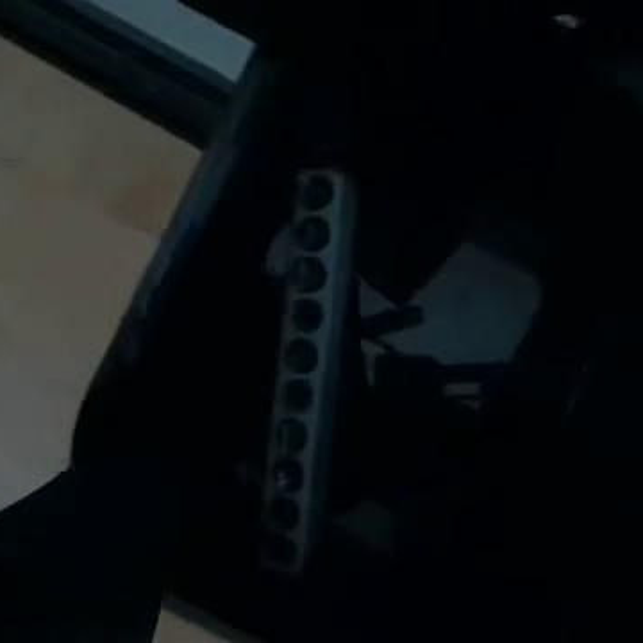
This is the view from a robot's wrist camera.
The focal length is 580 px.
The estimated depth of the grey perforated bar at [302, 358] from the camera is ten centimetres.
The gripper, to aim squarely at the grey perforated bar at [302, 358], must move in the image up.
